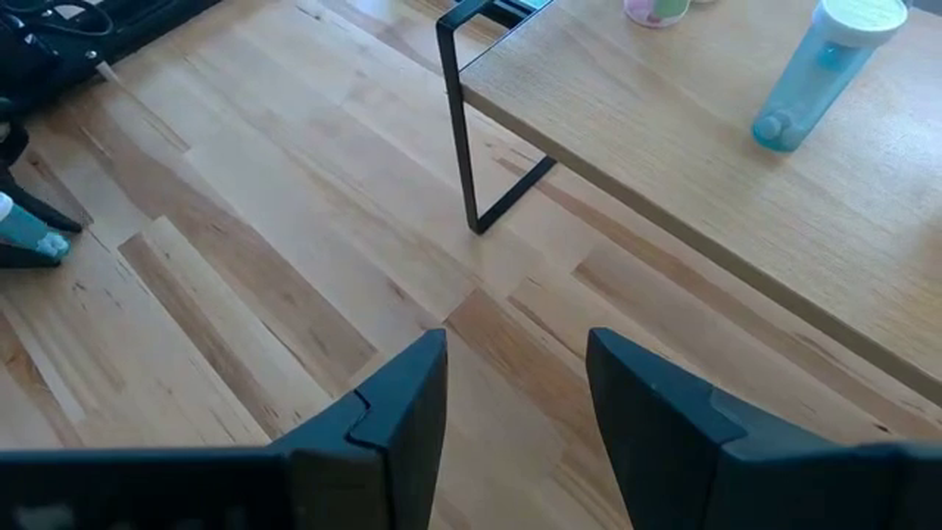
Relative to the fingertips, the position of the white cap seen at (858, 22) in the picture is higher.
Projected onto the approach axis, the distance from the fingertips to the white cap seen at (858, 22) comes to 8.5 centimeters.
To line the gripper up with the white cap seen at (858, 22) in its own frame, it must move 7.6 centimeters up.
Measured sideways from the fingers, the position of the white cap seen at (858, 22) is 11.8 centimeters to the right.
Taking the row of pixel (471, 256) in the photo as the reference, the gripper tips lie below it.
